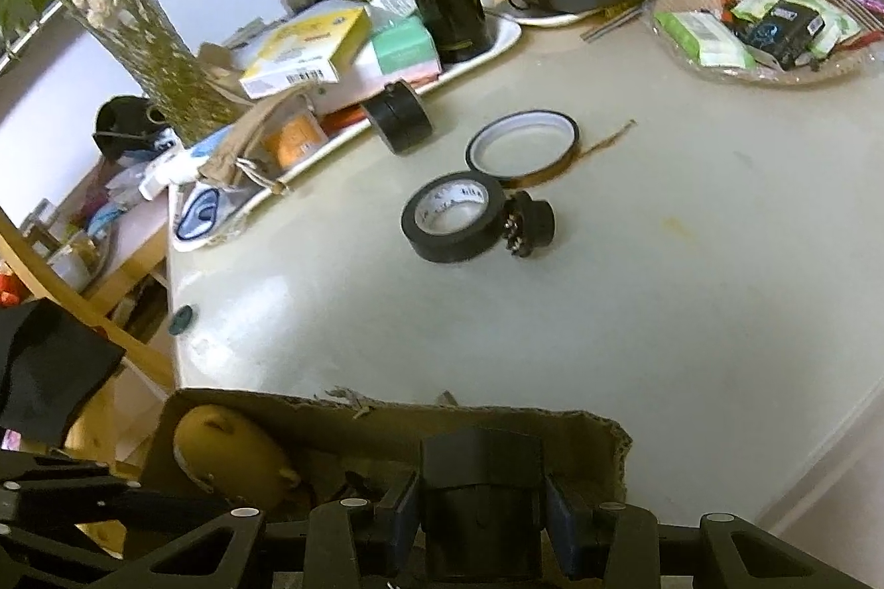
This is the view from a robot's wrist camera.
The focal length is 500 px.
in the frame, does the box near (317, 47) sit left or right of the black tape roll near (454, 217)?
Left
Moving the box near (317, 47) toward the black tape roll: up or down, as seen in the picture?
Down
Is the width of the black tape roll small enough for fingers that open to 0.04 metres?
Nope
